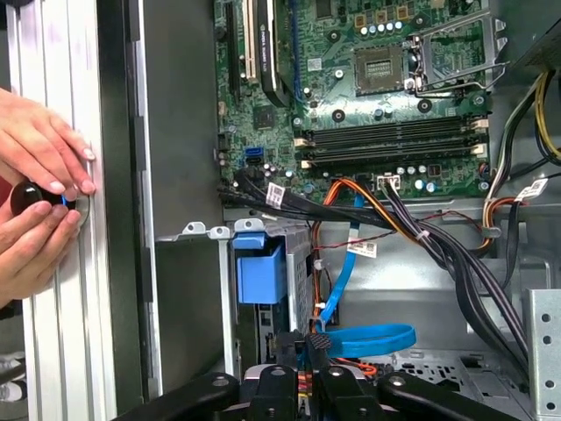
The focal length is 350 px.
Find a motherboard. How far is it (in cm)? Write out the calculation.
Pixel: (330, 94)
Edges: (218, 100), (489, 100)
Size in pixels = 489 - 218 = 271 px
Real size: about 24.6 cm
Depth = focal length * real size / size in pixels = 350 * 24.6 / 271 = 31.8 cm
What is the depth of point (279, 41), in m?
0.27
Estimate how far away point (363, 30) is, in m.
0.31
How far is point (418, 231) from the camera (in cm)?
25.2
